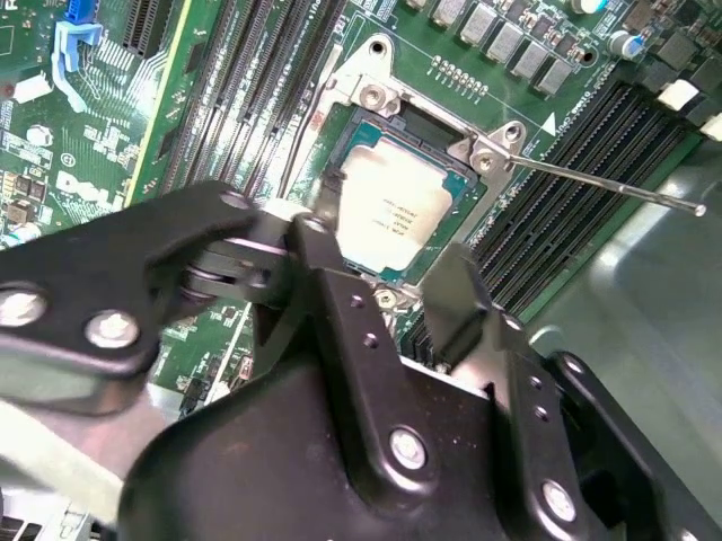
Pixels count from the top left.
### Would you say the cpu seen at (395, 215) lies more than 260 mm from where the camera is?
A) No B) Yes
A

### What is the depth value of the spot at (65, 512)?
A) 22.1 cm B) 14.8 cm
A

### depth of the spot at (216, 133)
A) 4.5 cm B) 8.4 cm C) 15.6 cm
C

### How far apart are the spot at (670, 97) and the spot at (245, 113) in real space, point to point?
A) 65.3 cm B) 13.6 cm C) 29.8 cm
B

